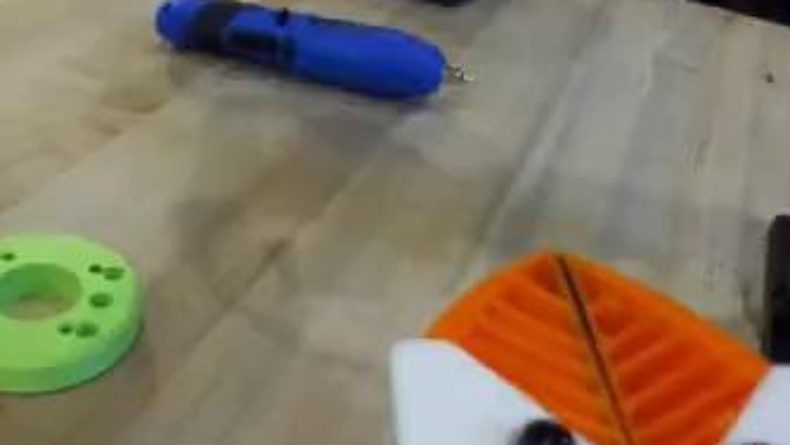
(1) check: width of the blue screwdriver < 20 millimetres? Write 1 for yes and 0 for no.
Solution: 0
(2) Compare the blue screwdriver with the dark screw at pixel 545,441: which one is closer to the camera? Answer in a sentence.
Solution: That's the dark screw.
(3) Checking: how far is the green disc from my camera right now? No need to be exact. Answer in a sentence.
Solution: The green disc sits about 390 millimetres away.
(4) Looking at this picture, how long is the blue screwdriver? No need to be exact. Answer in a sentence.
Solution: It comes to about 232 millimetres.
